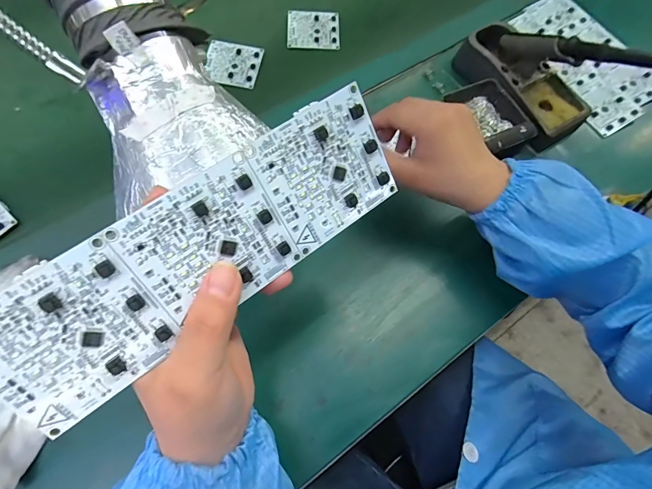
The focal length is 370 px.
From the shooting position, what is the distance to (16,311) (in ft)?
0.49

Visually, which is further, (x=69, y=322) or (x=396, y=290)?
(x=396, y=290)

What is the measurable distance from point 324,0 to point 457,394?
0.61m

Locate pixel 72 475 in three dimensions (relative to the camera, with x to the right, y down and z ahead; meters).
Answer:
(-0.210, 0.191, 0.308)

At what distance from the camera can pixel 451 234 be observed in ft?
1.31

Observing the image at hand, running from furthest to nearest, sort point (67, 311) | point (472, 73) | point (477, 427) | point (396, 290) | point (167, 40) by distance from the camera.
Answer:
point (472, 73) > point (477, 427) > point (396, 290) > point (167, 40) > point (67, 311)

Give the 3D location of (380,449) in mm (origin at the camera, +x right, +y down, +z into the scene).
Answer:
(118, 443, 803)

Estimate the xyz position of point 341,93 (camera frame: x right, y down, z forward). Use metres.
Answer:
(0.008, -0.078, 0.192)

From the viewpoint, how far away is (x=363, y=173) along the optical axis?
0.21 metres

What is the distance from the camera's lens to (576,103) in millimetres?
446

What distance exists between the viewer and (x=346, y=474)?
48.2cm

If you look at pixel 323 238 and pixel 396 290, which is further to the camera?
pixel 396 290

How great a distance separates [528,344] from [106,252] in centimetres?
118.4

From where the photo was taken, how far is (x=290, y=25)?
1.715 feet

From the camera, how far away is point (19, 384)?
0.15 m

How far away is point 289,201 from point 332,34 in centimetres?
42.8

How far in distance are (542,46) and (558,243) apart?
0.808 feet

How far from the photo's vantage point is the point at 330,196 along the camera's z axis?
203mm

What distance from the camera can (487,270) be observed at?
1.237 feet

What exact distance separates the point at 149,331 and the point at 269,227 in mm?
75

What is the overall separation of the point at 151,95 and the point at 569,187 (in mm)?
331

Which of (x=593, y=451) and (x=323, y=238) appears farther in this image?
(x=593, y=451)

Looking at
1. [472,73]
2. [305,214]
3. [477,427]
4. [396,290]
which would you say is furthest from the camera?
[472,73]
